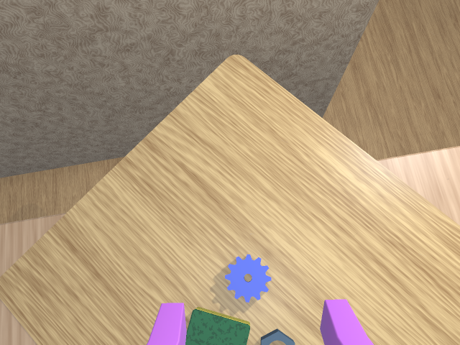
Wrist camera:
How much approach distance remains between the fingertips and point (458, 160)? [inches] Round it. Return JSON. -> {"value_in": 10}
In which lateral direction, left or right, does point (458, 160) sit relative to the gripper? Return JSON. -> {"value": "right"}
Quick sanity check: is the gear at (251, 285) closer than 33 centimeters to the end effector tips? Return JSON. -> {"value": true}
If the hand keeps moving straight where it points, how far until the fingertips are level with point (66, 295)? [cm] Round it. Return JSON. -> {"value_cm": 19}
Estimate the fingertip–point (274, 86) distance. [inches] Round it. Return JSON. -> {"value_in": 14}
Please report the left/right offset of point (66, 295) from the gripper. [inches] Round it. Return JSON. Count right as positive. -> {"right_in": -7}
